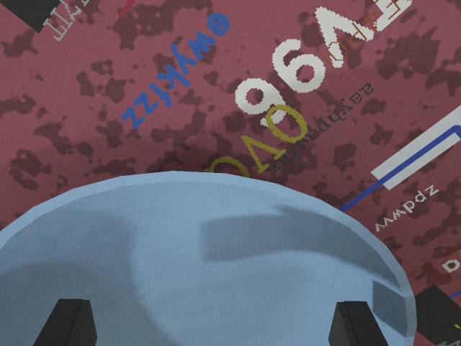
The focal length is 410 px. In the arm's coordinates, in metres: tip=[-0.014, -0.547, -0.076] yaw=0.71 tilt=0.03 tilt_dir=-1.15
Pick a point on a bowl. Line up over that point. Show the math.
Bowl: pixel (197, 264)
Spot straight below the gripper: (215, 269)
Error right in the image: about -0.007 m
Error up in the image: about 0.002 m
Image right, in the arm's axes = (cos(yaw), sin(yaw)) = (cos(0.71), sin(0.71)) = (0.758, 0.652)
Image up, in the arm's axes = (-sin(yaw), cos(yaw)) = (-0.652, 0.758)
Move = error right * image right + error up * image up = -0.007 * (0.758, 0.652) + 0.002 * (-0.652, 0.758) = (-0.007, -0.003) m
Goal = tip + move = (-0.014, -0.547) + (-0.007, -0.003) = (-0.021, -0.550) m
Length of the move = sqrt((-0.007)^2 + (-0.003)^2) = 0.008 m
Lined up to begin with (within 0.02 m)? 0.008 < 0.02, so yes
